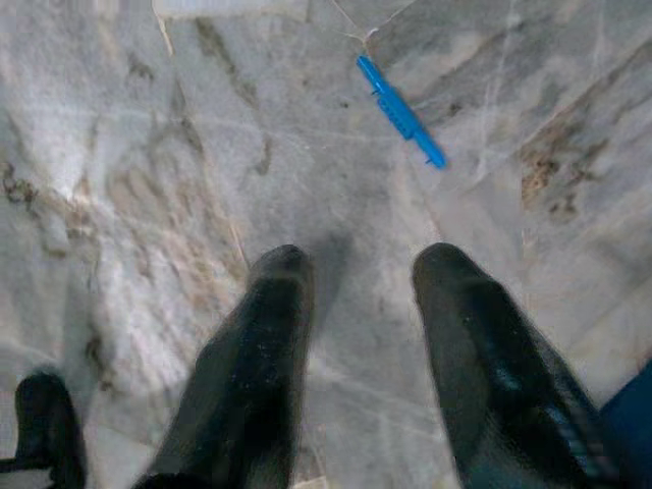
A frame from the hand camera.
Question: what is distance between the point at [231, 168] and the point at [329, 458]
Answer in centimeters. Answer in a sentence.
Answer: The actual distance between the point at [231, 168] and the point at [329, 458] is close to 48.1 centimeters.

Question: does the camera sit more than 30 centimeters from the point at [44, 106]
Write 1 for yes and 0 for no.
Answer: 1

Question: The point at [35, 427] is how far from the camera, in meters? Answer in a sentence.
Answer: The point at [35, 427] lies at roughly 0.580 meters from the camera.

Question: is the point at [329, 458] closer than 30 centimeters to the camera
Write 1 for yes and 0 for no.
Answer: 0

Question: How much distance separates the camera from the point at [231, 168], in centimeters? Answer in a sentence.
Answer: The point at [231, 168] is at a depth of 65.9 centimeters.

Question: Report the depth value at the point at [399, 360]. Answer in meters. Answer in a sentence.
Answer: Looking through the camera, the point at [399, 360] is about 0.660 meters away.

